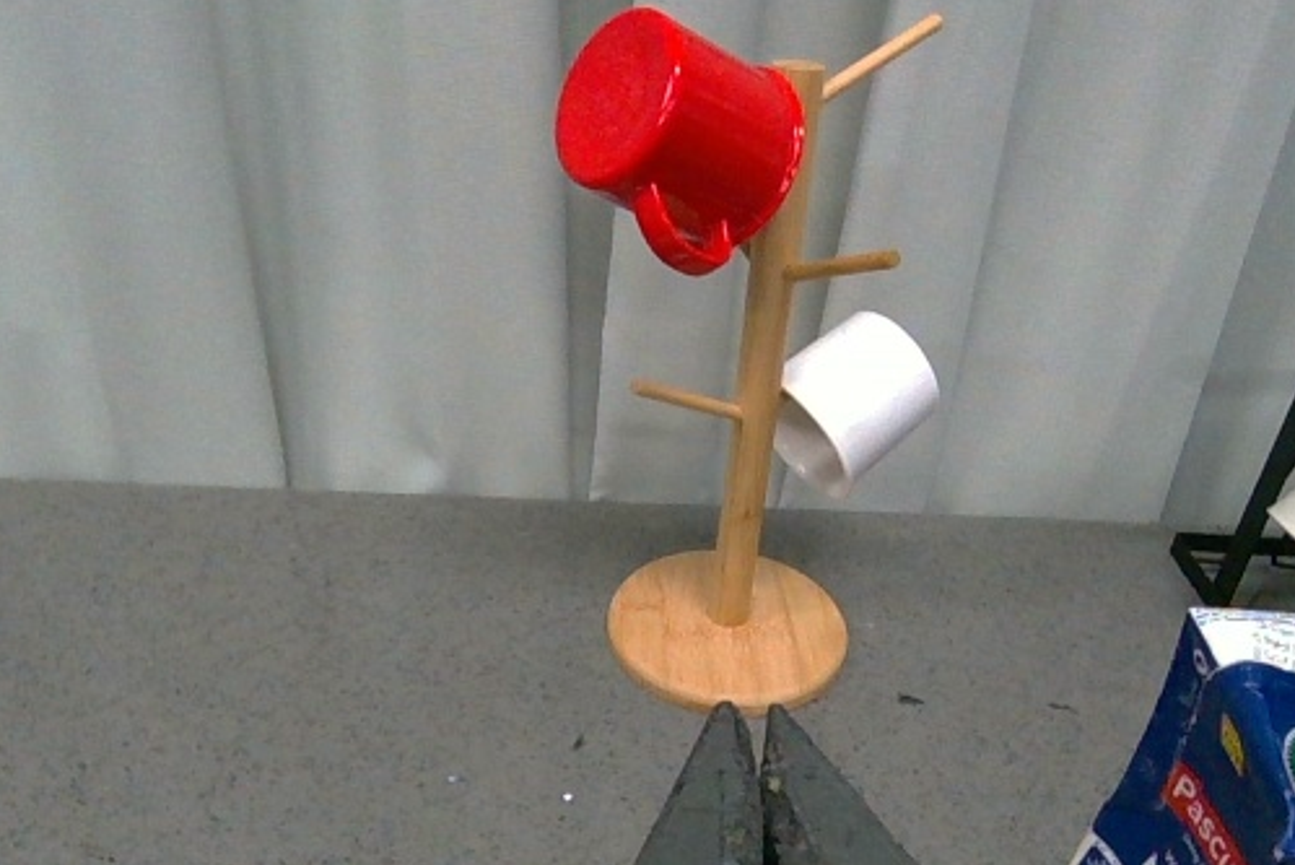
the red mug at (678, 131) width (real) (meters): 0.09
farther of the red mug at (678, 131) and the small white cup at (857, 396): small white cup
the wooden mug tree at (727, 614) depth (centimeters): 56
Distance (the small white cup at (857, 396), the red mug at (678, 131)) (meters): 0.17
